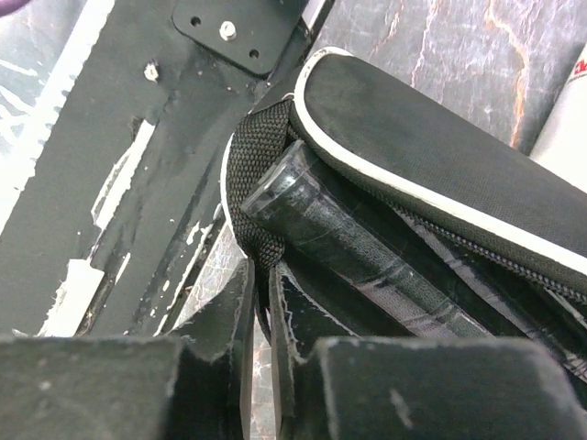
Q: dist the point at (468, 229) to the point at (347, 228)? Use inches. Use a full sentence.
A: distance from the point at (468, 229) to the point at (347, 228) is roughly 1.3 inches
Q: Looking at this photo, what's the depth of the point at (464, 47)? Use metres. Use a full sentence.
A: The depth of the point at (464, 47) is 0.286 metres.
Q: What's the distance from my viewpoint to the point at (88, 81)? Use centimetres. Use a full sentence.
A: The z-distance from the camera to the point at (88, 81) is 23.3 centimetres.
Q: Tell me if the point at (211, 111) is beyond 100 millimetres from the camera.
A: yes
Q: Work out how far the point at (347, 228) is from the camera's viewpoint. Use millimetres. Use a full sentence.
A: The camera is separated from the point at (347, 228) by 120 millimetres.
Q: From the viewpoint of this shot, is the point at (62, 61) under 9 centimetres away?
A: no
